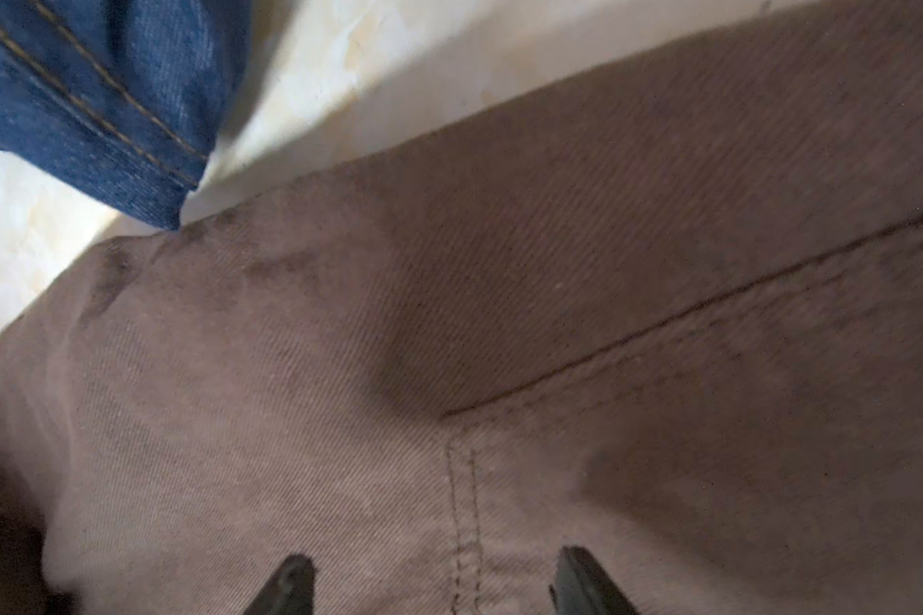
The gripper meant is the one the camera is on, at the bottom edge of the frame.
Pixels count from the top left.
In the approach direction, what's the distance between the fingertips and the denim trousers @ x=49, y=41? 0.030 meters.
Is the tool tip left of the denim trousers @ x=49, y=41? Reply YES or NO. NO.
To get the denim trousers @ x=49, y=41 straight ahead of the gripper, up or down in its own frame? Up.
